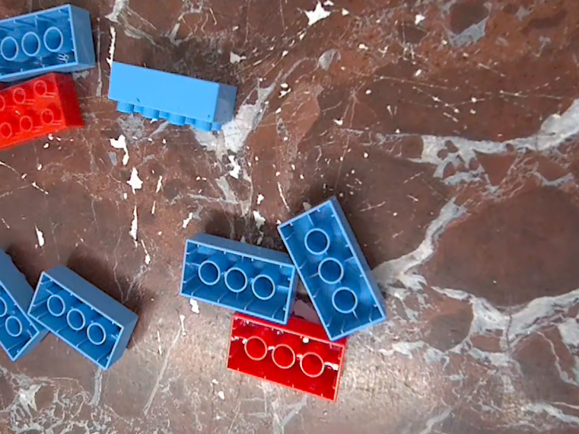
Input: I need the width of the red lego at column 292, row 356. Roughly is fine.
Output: 0.04 m.
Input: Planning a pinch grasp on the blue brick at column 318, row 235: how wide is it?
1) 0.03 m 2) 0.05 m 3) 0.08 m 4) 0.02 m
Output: 1
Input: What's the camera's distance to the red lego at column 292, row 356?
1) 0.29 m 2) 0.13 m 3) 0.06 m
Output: 1
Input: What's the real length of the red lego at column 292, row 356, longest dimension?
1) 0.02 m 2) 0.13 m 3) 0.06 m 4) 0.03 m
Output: 3
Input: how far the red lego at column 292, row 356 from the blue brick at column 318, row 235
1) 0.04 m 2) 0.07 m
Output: 2
